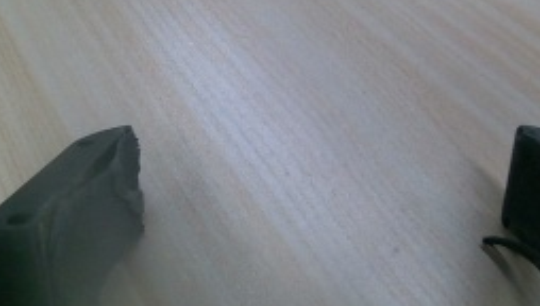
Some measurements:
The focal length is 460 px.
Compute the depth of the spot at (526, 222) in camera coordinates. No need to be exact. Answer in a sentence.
The spot at (526, 222) has a depth from the camera of 8 cm.
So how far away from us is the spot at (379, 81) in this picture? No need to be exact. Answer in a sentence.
The estimated depth of the spot at (379, 81) from the camera is 12 cm.
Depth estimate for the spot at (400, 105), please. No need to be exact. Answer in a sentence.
The range from the camera to the spot at (400, 105) is 12 cm.
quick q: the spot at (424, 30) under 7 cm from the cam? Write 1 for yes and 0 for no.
0
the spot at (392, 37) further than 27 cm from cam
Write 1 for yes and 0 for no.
0
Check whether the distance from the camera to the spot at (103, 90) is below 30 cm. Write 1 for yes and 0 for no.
1
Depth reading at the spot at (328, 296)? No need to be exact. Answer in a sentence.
The camera's distance to the spot at (328, 296) comes out to 10 cm.
